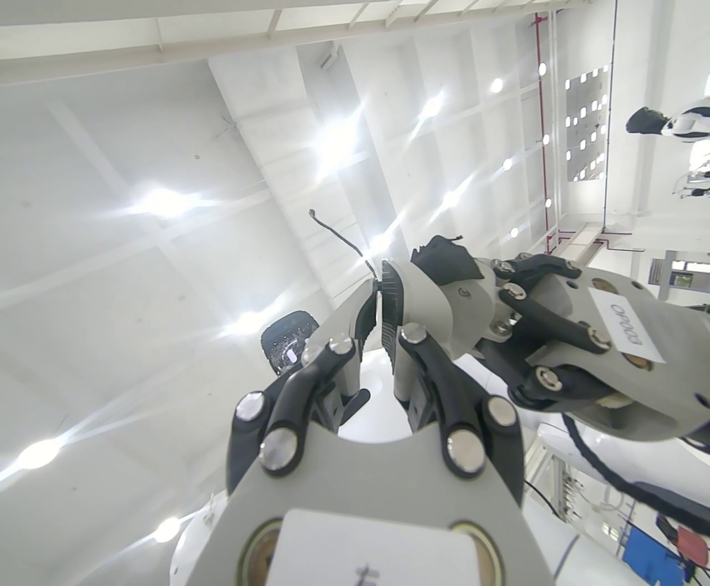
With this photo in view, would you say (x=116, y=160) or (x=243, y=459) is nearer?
(x=243, y=459)

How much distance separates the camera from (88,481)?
2.058 meters

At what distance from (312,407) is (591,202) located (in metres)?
7.077

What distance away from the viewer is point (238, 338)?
2.552 m

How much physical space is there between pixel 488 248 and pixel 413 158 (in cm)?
222.1

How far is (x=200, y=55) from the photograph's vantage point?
178.5 centimetres

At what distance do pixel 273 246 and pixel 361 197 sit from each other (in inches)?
48.81

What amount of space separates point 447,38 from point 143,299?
455.0 centimetres

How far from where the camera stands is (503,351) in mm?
132

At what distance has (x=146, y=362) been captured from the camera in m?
2.177

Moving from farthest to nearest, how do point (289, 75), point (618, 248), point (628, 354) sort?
point (618, 248) → point (289, 75) → point (628, 354)

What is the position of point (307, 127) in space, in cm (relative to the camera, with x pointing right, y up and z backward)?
(-68.0, 143.3, -241.3)

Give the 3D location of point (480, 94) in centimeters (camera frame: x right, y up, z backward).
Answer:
(153.7, 265.9, -364.6)

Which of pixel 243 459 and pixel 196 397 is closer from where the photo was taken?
pixel 243 459

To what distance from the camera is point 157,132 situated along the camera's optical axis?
2.027 metres

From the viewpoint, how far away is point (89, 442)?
201.6 centimetres

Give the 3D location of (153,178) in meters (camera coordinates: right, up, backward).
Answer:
(-1.818, 0.779, -2.022)

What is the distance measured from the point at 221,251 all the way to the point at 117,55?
4.706 feet

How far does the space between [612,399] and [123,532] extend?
4.002 metres

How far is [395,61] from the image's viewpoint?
294.5 centimetres

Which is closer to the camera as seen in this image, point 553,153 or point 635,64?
point 635,64

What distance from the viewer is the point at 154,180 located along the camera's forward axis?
2.025m

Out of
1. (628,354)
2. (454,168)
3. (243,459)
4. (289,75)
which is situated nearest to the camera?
(243,459)
